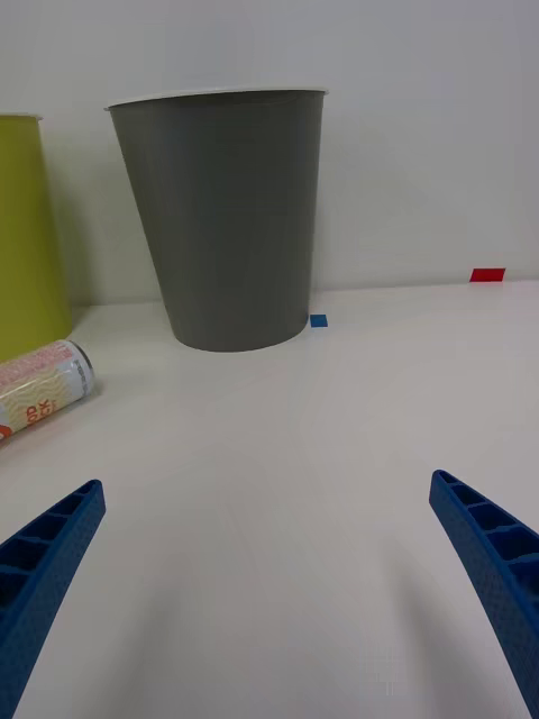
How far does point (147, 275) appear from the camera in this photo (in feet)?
1.94

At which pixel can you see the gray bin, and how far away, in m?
(230, 225), 0.381 m

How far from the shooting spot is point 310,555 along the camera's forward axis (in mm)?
229

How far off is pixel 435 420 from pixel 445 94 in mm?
393

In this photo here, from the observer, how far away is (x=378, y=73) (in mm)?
484

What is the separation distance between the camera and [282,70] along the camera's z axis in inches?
18.93

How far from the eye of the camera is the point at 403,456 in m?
0.29

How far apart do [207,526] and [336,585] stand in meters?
0.08

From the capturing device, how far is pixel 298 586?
0.21m

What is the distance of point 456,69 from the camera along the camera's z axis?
19.03 inches

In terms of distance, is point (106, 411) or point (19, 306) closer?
point (106, 411)

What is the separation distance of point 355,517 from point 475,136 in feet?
1.59

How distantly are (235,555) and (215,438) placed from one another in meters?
0.10

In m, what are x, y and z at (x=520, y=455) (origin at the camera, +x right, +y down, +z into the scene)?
(0.166, 0.062, 0.287)

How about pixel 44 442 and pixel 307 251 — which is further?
pixel 307 251

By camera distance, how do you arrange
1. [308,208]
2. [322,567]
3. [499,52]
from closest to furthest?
[322,567]
[308,208]
[499,52]

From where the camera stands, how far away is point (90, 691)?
17.8 cm

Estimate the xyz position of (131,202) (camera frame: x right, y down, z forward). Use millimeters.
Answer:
(-169, -196, 546)
